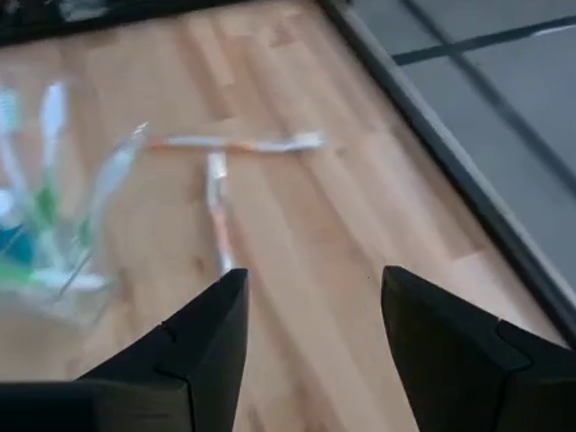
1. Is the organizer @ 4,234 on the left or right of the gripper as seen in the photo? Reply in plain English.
Should be left.
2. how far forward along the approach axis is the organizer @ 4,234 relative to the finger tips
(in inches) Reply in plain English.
Roughly 7.7 inches ahead of the tips.
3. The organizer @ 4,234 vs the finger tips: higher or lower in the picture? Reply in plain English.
The organizer @ 4,234 is higher in the picture.
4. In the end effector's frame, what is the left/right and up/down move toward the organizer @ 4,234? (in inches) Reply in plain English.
The gripper should go 8.3 inches left and 2.6 inches down.
